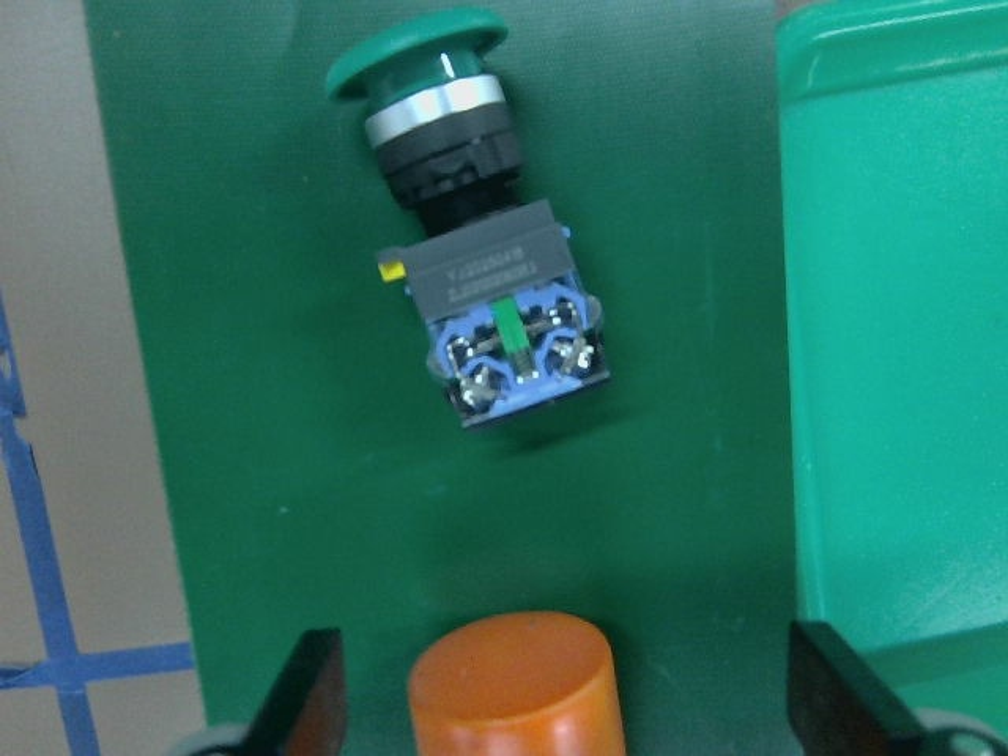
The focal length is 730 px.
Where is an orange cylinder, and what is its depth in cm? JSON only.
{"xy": [512, 668], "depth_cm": 15.7}
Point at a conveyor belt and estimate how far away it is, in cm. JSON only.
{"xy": [270, 471], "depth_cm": 16.9}
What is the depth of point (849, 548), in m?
0.255
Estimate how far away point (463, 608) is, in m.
0.176
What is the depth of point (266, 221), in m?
0.161
